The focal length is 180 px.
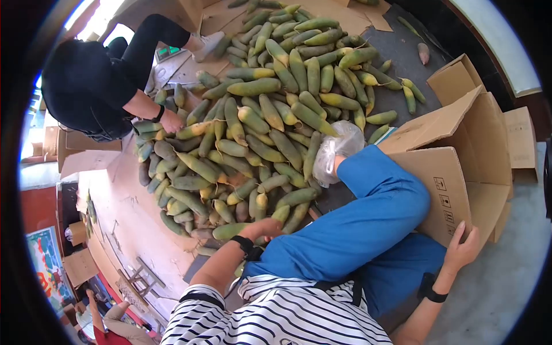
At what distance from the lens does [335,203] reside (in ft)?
2.47

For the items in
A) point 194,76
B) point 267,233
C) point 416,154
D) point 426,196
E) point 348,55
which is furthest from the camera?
point 194,76

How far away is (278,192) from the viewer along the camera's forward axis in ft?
2.51

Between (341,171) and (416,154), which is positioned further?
(341,171)

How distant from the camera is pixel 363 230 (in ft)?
1.03

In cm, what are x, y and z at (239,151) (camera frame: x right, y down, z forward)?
(-18.9, -10.8, 65.8)

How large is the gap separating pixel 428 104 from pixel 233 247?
1169mm

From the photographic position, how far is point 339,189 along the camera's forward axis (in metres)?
0.74

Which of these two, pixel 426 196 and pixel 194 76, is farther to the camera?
pixel 194 76

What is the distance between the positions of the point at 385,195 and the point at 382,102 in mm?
632

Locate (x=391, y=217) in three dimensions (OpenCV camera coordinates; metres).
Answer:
(0.199, 0.073, 0.295)

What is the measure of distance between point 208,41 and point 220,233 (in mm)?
964

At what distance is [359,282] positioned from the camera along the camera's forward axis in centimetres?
34.8

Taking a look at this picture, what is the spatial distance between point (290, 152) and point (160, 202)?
0.70 metres

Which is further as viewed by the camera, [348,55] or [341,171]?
[348,55]

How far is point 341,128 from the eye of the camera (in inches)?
25.98

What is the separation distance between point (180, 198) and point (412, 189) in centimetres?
81.3

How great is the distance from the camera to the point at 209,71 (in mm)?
732

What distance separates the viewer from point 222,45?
0.69 m

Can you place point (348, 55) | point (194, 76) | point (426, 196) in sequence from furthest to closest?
point (194, 76) → point (348, 55) → point (426, 196)

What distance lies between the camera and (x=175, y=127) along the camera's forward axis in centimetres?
57.9

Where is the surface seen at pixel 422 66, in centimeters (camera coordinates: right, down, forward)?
(84.4, -71.2, 69.5)

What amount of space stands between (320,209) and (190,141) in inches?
25.79
